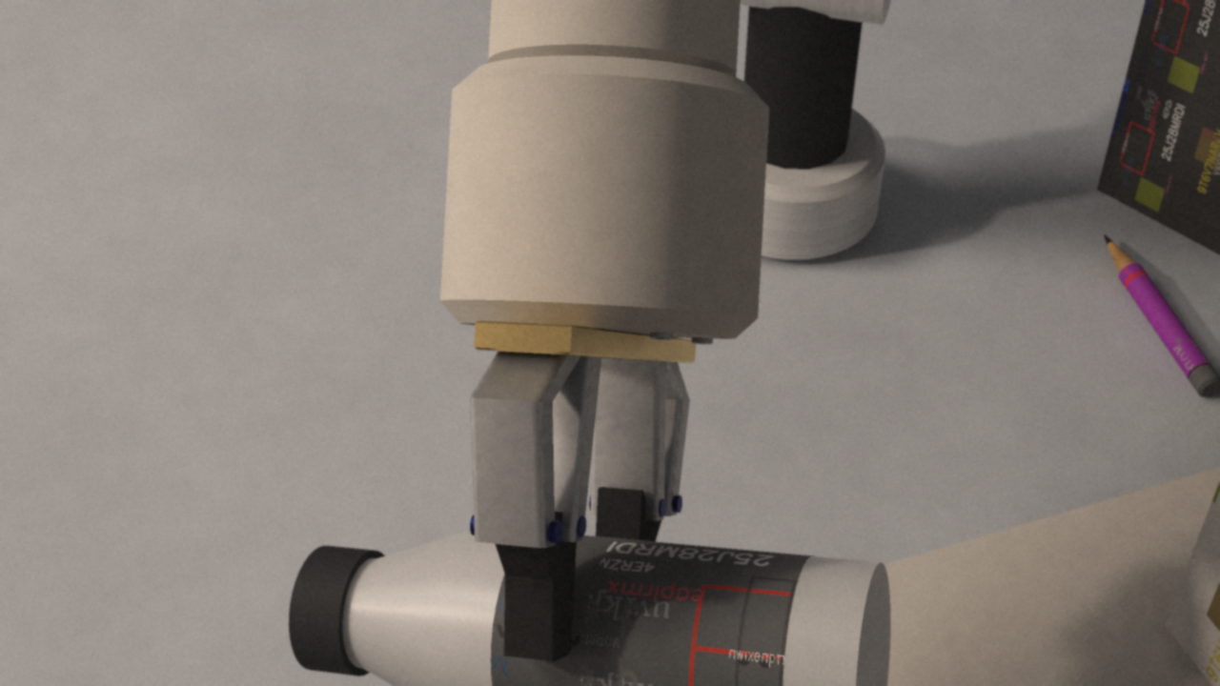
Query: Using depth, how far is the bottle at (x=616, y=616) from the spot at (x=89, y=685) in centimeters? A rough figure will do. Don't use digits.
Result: twenty-one centimetres
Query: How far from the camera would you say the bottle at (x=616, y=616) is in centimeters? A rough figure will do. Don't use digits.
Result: thirty-five centimetres
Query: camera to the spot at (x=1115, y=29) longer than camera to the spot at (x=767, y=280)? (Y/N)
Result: Y
